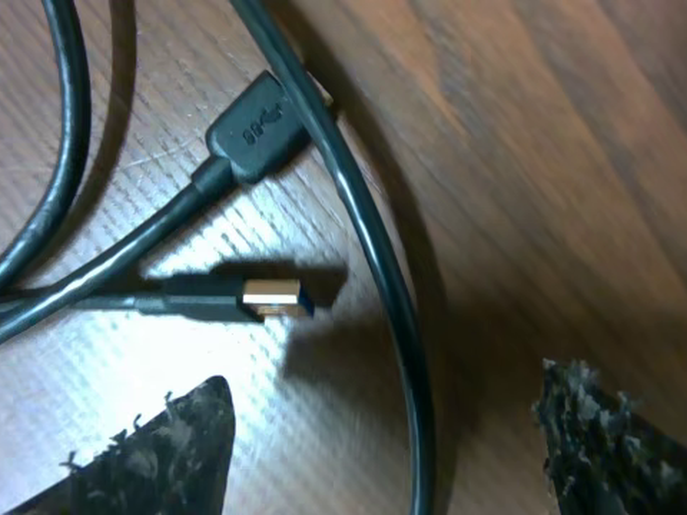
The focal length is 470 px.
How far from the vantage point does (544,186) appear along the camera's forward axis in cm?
9.6

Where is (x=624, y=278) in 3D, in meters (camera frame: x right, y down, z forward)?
(0.060, 0.004, 0.095)

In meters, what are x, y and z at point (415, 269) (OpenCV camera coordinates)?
(0.016, 0.003, 0.104)

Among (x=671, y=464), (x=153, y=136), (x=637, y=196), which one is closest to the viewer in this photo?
(x=671, y=464)

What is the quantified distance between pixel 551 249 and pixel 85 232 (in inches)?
4.40

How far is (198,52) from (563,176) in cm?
8.5

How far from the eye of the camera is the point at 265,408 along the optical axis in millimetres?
117

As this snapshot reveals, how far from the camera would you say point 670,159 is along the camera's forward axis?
0.295 ft

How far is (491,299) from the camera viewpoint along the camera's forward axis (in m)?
0.10

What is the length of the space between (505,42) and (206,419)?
93 mm

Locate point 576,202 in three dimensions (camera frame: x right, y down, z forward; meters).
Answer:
(0.049, -0.012, 0.095)

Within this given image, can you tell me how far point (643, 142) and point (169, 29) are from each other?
0.11 metres

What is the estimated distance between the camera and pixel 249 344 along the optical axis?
0.12m

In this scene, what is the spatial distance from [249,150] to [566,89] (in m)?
0.07

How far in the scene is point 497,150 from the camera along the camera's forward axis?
0.10 m

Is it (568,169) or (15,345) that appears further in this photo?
(15,345)

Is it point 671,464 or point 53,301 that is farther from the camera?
point 53,301

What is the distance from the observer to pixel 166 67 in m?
0.11

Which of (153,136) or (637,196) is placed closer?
(637,196)

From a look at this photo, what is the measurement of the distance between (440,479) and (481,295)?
0.152 ft

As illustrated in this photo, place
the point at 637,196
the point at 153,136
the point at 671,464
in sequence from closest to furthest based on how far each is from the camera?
1. the point at 671,464
2. the point at 637,196
3. the point at 153,136

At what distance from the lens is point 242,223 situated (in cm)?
11.1

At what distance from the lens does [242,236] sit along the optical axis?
0.365 ft
